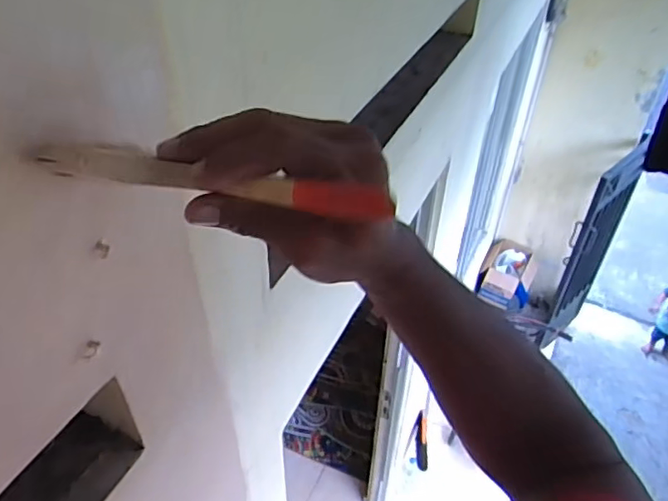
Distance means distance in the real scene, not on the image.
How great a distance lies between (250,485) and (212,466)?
0.178m

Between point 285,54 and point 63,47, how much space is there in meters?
0.267

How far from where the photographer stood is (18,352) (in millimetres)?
367

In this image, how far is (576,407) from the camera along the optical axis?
408 mm

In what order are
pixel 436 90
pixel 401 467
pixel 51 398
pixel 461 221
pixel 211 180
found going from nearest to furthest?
pixel 211 180, pixel 51 398, pixel 436 90, pixel 461 221, pixel 401 467

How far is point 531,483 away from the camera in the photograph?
0.400 m

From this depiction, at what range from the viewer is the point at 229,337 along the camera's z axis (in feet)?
2.082

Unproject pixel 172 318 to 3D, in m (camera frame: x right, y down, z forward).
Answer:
(-0.148, 0.062, 0.523)

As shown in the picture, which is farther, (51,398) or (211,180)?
(51,398)

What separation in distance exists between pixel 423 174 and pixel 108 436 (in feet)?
3.291

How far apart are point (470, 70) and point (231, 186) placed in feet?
3.960

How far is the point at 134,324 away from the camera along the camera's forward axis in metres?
0.473

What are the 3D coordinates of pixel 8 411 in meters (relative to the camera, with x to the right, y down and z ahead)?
(-0.212, 0.104, 0.374)

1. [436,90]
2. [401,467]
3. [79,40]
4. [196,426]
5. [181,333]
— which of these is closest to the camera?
[79,40]

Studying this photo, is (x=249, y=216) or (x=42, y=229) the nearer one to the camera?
(x=249, y=216)

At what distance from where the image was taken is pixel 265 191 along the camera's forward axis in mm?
279

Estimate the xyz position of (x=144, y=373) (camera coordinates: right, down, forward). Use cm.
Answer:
(-16.7, 10.9, 50.8)

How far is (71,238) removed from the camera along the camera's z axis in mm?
380

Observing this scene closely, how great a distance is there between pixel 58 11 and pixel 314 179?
179 mm

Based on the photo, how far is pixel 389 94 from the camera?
43.37 inches

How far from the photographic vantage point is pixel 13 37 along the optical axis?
0.298m

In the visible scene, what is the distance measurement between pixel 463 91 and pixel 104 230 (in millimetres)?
1172

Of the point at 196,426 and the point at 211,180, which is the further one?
the point at 196,426
